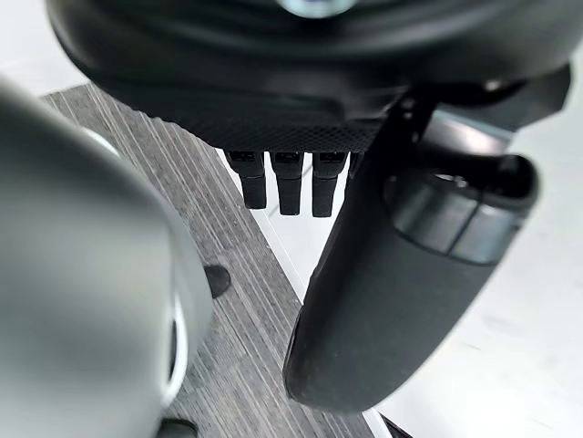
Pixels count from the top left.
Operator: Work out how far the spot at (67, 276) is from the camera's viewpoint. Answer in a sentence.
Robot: The z-distance from the camera to the spot at (67, 276) is 9.5 cm.
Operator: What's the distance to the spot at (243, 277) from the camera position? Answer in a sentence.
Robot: The spot at (243, 277) has a depth from the camera of 59.6 cm.
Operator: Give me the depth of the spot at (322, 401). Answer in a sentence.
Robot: Looking through the camera, the spot at (322, 401) is about 7.1 cm away.
